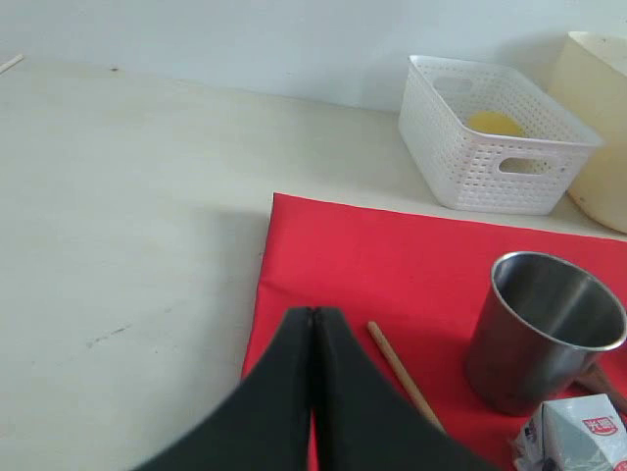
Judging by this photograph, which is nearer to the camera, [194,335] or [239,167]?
[194,335]

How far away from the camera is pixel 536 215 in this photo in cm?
50.9

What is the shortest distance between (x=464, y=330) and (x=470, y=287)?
0.046 meters

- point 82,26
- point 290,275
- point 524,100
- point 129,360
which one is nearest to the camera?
point 129,360

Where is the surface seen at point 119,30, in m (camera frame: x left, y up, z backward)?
(0.247, 0.234, -0.624)

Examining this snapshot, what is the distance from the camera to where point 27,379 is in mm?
282

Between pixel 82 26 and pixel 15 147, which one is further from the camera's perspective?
pixel 82 26

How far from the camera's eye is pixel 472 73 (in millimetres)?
618

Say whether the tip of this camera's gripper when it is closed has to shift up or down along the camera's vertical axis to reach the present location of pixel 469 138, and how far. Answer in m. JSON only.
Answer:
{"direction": "up", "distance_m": 0.100}

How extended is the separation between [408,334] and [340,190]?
0.614ft

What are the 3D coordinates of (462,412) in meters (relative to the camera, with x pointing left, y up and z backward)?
(-0.093, -0.123, -0.301)

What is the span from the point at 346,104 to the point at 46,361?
49.3 cm

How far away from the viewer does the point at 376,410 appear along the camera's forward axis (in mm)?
74

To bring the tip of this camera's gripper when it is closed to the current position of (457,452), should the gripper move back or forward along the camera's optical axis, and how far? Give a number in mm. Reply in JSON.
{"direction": "back", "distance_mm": 57}

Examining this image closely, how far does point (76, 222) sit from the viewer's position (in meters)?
0.397

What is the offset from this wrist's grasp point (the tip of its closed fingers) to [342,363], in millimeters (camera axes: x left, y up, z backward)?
(-4, 5, 31)

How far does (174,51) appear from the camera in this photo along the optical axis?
637 millimetres

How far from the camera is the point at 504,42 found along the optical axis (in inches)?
24.24

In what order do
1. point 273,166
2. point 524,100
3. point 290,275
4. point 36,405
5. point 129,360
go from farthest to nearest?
point 524,100
point 273,166
point 290,275
point 129,360
point 36,405

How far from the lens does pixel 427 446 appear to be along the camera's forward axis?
6.4 centimetres

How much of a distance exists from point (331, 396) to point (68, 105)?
1.886ft

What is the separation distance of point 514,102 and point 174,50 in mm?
437

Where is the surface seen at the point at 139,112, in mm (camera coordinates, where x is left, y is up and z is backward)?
(201, 118, -567)

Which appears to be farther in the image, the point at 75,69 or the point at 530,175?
the point at 75,69

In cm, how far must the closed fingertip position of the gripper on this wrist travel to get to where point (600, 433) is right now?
20.1

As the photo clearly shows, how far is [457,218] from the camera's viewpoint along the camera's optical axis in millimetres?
482

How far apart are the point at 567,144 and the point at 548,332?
0.204 m
